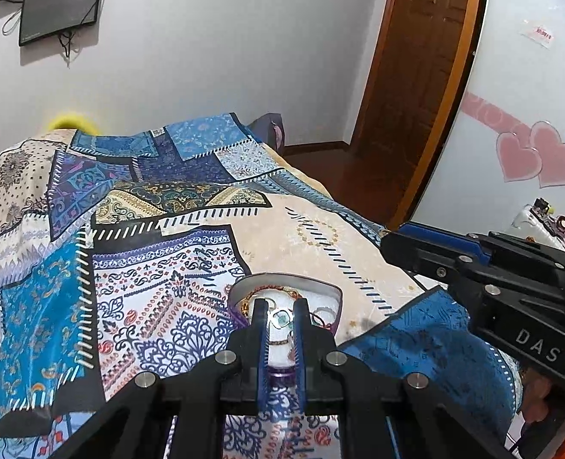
Depth estimate for the point at x=445, y=60, please. Give it in m. Leave out the unit.

1.22

For the log: distance between the point at x=466, y=399 and the point at x=384, y=63 (m)? Leave out the unit.

2.13

Give me the depth of the point at x=466, y=399. Give it in m. Leave out the unit.

0.16

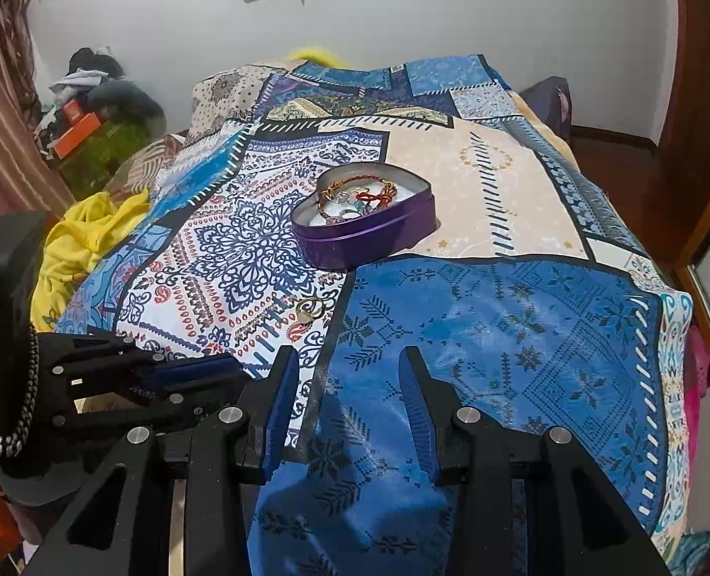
Depth estimate for the point at x=426, y=30, please. Give it in m. Leave out the unit.

1.02

For the log: distance between the point at x=426, y=30 and the point at x=319, y=221 (m)? Leave out the unit.

1.39

Give me the depth of the point at x=541, y=396. Give it in m. Leave out the unit.

0.12

